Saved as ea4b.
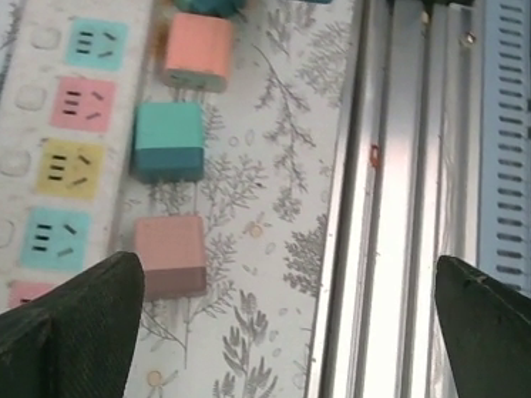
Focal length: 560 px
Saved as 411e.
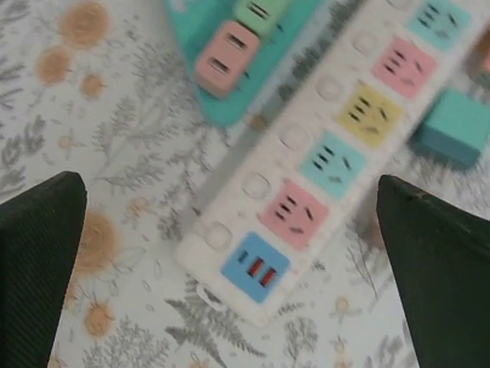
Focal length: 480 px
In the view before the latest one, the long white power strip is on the left.
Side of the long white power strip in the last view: right.
